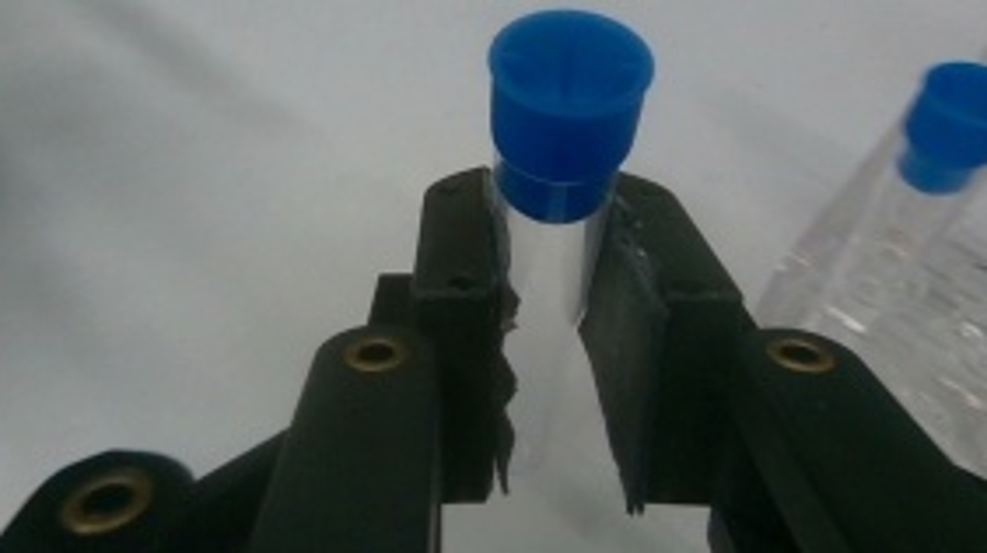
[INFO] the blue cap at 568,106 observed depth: 61 millimeters
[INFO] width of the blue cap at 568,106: 12 millimeters
